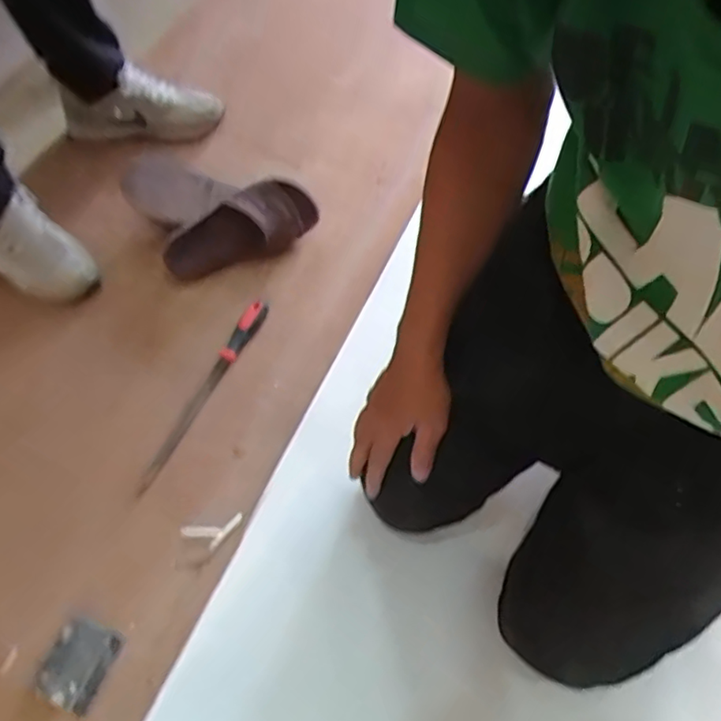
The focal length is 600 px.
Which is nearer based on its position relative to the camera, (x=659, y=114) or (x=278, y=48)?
(x=659, y=114)

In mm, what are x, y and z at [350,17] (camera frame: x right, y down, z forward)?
(-24, -829, 1445)

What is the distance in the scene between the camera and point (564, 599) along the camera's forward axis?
1.782ft

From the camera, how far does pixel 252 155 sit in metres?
0.994

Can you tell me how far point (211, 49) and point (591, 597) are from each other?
3.983 feet

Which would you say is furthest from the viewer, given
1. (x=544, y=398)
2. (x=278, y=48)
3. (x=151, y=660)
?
(x=278, y=48)

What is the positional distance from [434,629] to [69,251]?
734 mm

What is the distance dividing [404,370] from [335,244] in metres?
0.422

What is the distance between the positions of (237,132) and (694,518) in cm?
90.8

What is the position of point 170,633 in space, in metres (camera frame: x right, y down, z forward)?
(-0.211, 0.303, 0.664)

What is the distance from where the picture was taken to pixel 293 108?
1.115m

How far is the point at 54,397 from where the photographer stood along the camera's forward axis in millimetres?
788

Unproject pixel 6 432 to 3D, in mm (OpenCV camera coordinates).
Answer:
(-448, 91, 756)

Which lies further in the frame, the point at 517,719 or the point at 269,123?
the point at 269,123

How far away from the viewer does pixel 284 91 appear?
3.781 feet

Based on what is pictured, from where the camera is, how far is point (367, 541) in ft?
2.160

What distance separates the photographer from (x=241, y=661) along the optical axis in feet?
1.963

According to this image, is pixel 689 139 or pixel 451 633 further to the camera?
pixel 451 633

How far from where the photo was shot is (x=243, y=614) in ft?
2.082

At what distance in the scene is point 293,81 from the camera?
1.209 meters

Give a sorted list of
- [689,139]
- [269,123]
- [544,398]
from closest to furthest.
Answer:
[689,139], [544,398], [269,123]

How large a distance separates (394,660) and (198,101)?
0.962 metres

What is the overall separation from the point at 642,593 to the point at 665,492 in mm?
87
